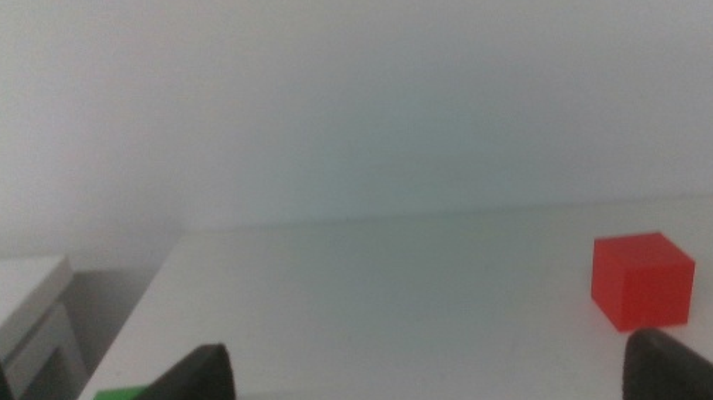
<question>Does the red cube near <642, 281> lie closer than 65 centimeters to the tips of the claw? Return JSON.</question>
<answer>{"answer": true}</answer>
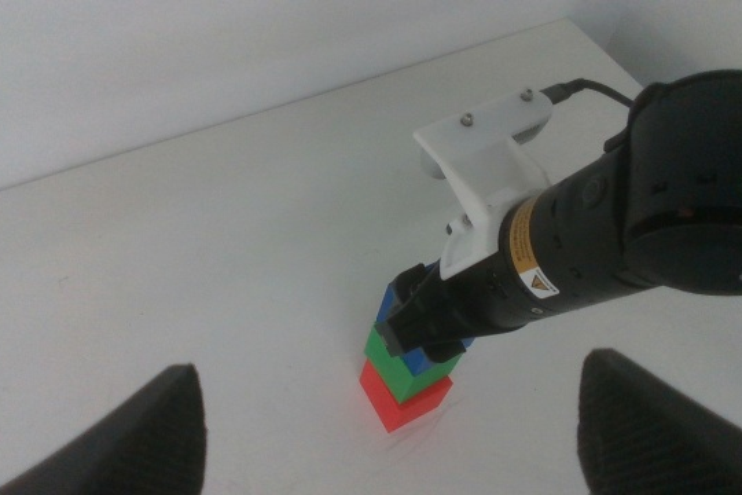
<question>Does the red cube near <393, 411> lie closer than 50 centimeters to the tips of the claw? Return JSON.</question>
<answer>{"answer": true}</answer>
